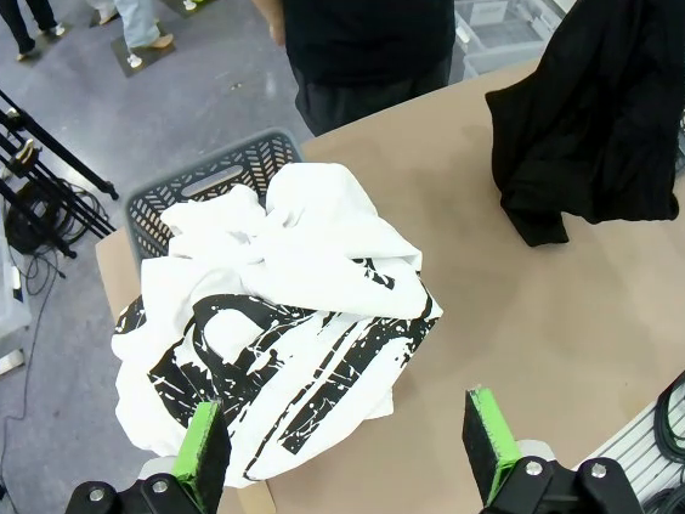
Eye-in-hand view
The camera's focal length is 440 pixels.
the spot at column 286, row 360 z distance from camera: 358mm
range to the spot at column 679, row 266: 575mm
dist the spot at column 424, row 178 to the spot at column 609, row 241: 305mm
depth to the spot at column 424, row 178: 627mm
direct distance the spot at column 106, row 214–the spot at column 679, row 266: 1841mm
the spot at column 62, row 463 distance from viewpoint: 1264mm
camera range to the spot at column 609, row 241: 590mm
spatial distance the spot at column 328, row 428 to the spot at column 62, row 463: 1494mm
